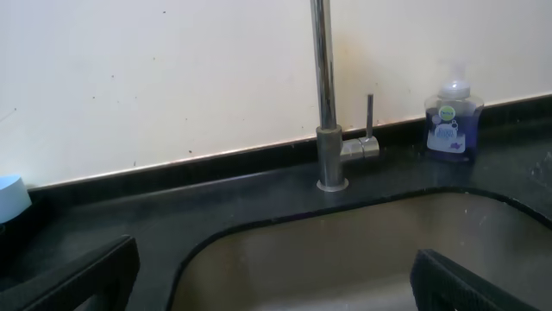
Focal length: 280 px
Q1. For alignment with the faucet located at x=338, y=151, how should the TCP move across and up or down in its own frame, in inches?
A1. It's 3.6 inches right and 4.6 inches down.

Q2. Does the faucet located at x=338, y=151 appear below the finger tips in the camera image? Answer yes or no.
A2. No.

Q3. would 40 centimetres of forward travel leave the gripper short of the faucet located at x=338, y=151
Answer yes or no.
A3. no

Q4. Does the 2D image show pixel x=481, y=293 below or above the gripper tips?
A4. Pixel x=481, y=293 appears below the gripper tips in the 2D image.

